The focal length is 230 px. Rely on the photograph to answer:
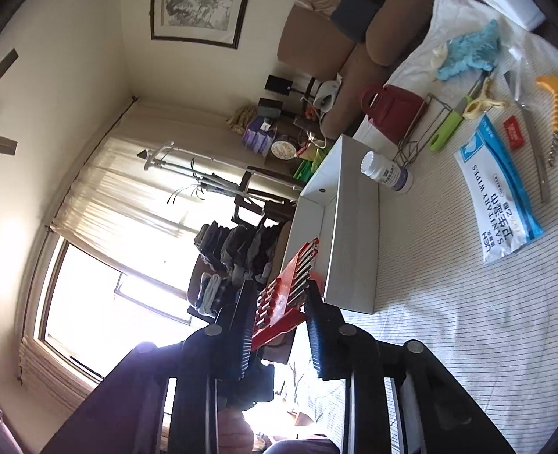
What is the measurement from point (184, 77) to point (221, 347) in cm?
263.5

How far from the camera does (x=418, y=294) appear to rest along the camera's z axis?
26.3 centimetres

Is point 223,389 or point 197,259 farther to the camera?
point 197,259

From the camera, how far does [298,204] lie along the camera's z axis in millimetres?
765

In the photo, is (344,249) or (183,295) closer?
(344,249)

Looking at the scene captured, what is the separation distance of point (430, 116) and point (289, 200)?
1.687 m

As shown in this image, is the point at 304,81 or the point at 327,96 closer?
the point at 327,96

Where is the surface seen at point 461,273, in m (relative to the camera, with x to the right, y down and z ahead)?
(0.217, 0.054, 0.202)

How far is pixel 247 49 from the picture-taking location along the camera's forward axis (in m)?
1.558

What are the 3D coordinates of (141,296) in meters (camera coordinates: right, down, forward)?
(-2.153, 1.075, 2.971)

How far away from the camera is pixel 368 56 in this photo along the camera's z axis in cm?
82.8

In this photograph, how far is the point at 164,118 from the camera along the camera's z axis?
7.054ft

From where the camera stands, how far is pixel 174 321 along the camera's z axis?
3.020 m

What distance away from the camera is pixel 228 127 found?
7.513 feet

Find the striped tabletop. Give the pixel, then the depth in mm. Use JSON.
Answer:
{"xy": [445, 305], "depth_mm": 209}

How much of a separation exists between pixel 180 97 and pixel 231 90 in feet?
2.189

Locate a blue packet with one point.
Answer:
(500, 190)

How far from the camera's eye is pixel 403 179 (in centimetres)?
35.1

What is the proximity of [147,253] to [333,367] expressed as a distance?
200.5cm
